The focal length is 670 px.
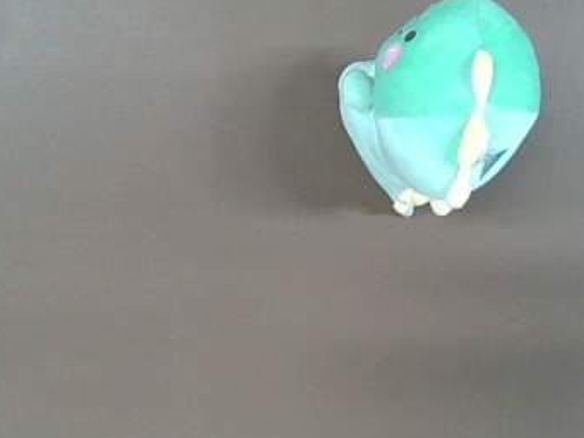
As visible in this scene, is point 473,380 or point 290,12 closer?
point 290,12

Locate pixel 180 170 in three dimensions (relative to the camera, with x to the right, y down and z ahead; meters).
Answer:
(-0.097, -0.042, 0.574)

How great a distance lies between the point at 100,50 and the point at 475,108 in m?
0.325

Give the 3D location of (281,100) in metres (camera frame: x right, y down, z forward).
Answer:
(-0.009, -0.100, 0.567)

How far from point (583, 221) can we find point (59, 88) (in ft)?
1.524

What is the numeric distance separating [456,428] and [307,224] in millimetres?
233

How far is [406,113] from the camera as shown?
412mm

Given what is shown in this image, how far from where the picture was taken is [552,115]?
571 millimetres

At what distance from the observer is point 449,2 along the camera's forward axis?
41.3 centimetres

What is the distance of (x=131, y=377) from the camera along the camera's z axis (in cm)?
59.7

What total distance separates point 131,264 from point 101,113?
0.134 m

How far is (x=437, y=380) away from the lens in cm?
60.0

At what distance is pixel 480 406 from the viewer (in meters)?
0.604

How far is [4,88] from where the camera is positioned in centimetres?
56.1

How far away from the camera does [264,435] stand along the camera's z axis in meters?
0.606

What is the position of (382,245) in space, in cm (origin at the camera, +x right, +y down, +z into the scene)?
(7.9, 2.4, 58.4)

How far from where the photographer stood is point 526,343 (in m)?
0.596

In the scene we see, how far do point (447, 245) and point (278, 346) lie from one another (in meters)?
0.174

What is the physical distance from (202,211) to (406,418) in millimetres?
264
